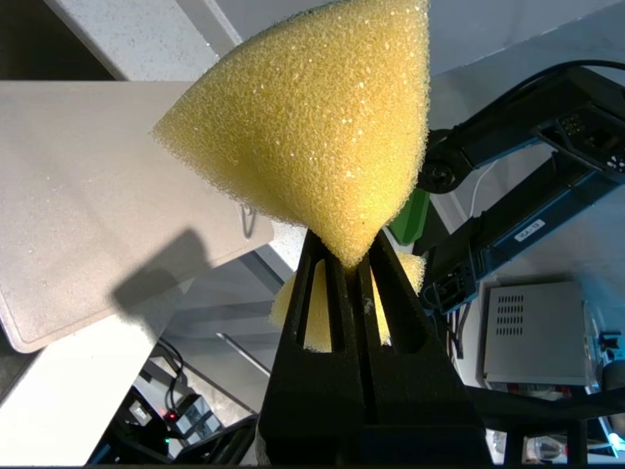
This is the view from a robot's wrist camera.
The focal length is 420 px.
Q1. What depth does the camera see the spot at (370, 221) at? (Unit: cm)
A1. approximately 10.9 cm

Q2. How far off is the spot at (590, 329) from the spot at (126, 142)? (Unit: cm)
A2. approximately 131.2 cm

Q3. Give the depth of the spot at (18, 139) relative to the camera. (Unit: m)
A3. approximately 0.409 m

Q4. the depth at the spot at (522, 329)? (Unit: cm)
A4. approximately 126.9 cm

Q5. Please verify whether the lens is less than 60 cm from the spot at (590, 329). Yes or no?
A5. no

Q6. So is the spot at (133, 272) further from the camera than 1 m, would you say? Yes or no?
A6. no

